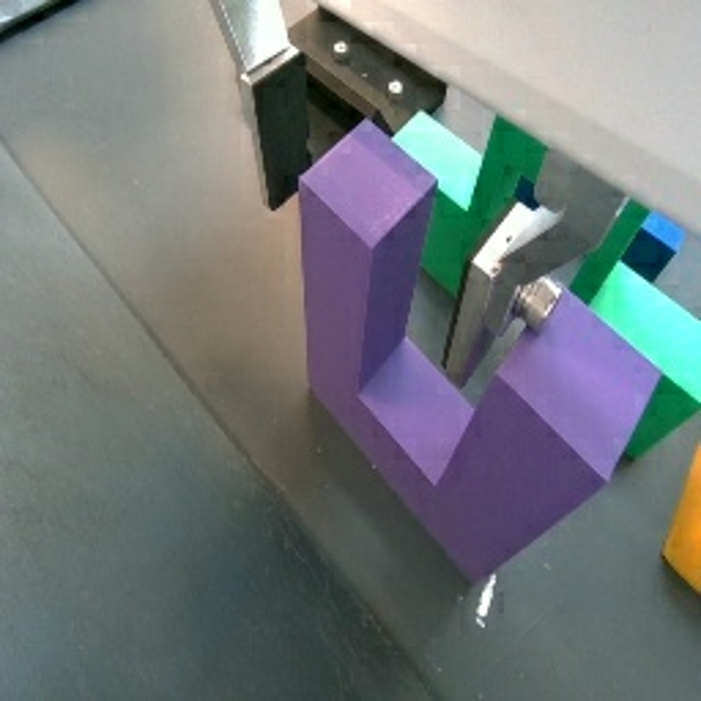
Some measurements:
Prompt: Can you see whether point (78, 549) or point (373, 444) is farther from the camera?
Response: My answer is point (373, 444).

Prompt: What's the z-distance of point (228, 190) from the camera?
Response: Somewhere near 264mm.

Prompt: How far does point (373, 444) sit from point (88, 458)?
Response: My estimate is 107mm.

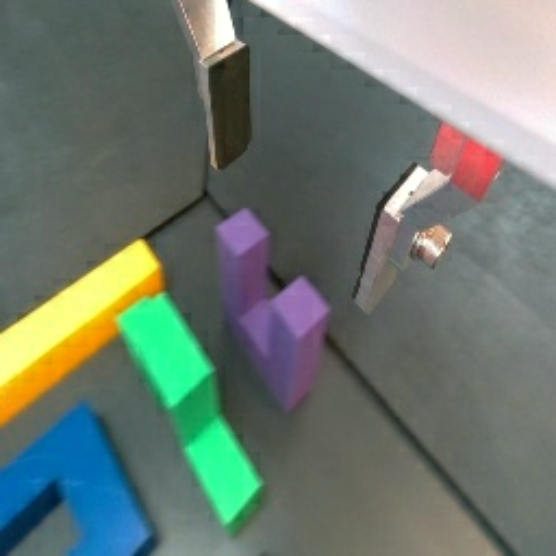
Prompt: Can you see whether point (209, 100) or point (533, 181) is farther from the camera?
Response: My answer is point (533, 181).

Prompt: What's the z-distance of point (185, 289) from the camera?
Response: Somewhere near 368mm.

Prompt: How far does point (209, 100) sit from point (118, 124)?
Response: My estimate is 295mm.

